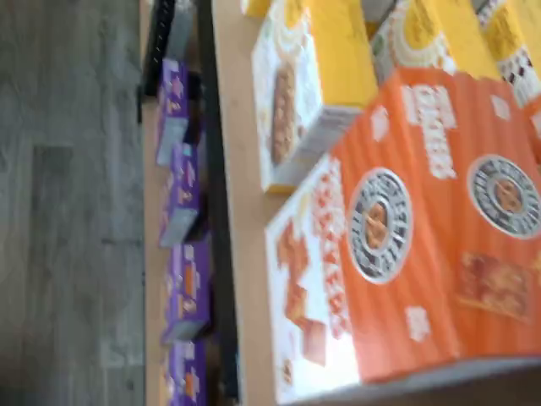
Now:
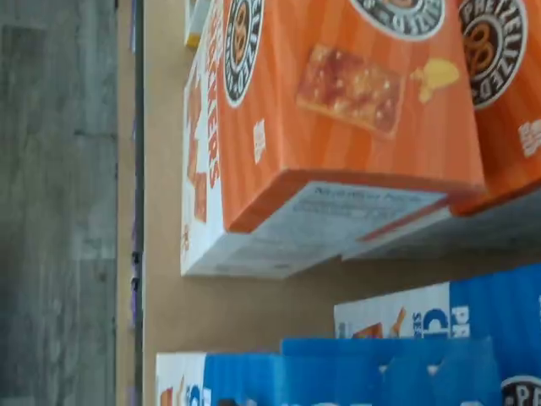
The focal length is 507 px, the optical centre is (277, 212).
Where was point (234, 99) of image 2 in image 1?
[371, 275]
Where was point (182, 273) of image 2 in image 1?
[280, 402]
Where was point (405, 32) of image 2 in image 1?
[521, 232]
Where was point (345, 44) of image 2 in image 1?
[484, 250]
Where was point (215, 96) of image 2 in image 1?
[337, 262]
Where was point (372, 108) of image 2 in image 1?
[511, 298]
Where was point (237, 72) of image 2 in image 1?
[374, 255]
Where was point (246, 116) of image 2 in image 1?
[393, 296]
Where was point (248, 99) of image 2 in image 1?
[395, 284]
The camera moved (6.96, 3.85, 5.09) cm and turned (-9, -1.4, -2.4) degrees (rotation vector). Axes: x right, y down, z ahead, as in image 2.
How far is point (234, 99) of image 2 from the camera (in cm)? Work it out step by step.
In image 1: (371, 275)
Lens distortion: small
Without the rotation = (371, 275) rotated by (9, 1.4, 2.4) degrees = (382, 199)
Disparity in x = 382 - 234 = 148 px
Pixels from centre = 382 - 277 = 105 px
Depth = (focal length * move right - pixels from centre * move ahead) / disparity = (507 * 6.96 - 105 * 5.09) / 148 = (3528.72 - 534.45) / 148 = 2994.27 / 148 = 20.2 cm
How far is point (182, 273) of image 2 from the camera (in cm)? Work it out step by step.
In image 1: (280, 402)
Lens distortion: small
Without the rotation = (280, 402) rotated by (9, 1.4, 2.4) degrees = (286, 316)
Disparity in x = 286 - 182 = 104 px
Pixels from centre = 286 - 277 = 9 px
Depth = (focal length * move right - pixels from centre * move ahead) / disparity = (507 * 6.96 - 9 * 5.09) / 104 = (3528.72 - 45.81) / 104 = 3482.91 / 104 = 33.5 cm
